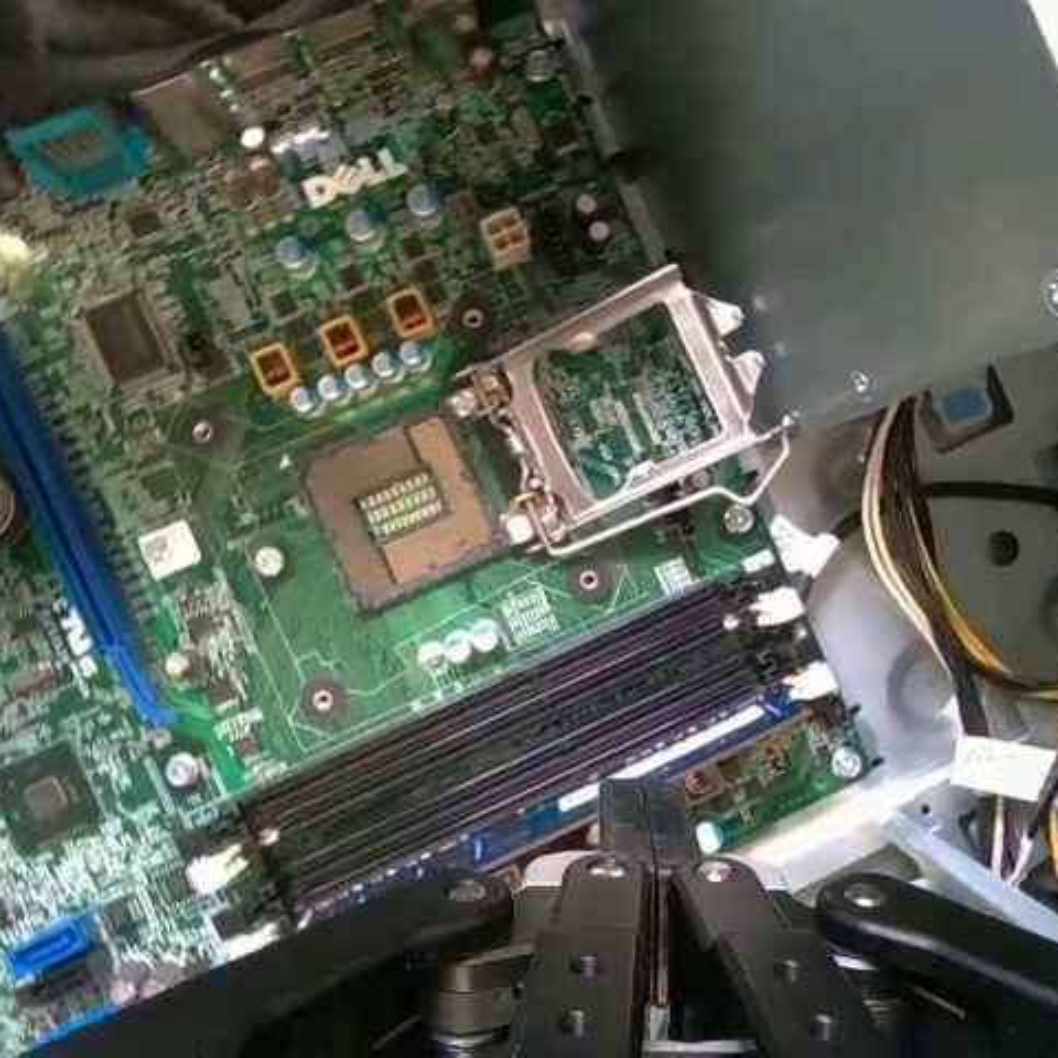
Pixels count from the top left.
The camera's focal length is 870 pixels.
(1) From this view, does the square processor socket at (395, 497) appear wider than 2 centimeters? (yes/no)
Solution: Yes.
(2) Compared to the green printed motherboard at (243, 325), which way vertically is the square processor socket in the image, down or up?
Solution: Down.
